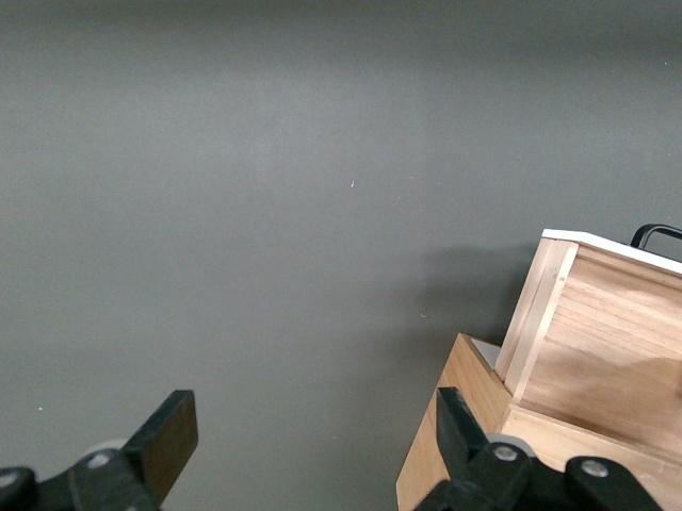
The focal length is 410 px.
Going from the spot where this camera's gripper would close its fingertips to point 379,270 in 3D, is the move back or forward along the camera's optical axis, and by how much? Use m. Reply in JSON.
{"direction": "forward", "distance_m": 0.407}

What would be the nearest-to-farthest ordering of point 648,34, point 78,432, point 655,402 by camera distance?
point 655,402 → point 648,34 → point 78,432

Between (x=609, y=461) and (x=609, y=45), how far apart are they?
0.579 metres

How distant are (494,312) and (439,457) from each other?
20.6cm

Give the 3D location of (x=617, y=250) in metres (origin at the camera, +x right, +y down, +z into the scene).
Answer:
(0.243, -0.008, 0.364)

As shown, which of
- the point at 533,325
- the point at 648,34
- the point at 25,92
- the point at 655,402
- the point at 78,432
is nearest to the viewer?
the point at 533,325

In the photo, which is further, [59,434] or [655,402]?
[59,434]

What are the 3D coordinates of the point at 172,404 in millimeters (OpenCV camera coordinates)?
(-57, 48, 137)

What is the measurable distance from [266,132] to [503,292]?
387 mm

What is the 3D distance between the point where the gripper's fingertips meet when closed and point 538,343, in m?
0.307

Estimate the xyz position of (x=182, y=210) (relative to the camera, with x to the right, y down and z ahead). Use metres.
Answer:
(-0.223, -0.069, 0.569)

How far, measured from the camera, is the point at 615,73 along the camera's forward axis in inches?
20.17

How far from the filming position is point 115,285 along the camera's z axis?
593 millimetres

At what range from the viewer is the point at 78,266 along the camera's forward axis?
0.591 meters

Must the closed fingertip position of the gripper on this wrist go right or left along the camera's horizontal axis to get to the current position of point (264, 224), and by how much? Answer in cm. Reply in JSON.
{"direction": "left", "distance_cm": 9.9}

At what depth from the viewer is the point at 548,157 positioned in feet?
1.752

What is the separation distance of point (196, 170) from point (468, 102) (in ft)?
1.212

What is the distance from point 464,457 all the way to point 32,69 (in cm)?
69.3

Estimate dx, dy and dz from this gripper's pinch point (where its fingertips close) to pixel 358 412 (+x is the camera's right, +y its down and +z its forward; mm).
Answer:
(31, 164, 447)

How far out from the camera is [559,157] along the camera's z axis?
533 millimetres

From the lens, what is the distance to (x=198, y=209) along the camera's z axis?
1.861 ft

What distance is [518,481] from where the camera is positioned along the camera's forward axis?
0.311 feet

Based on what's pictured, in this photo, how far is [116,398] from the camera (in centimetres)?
62.6

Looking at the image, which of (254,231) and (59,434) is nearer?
(254,231)

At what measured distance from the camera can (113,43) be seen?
0.534m

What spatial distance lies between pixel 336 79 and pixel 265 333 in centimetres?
36.0
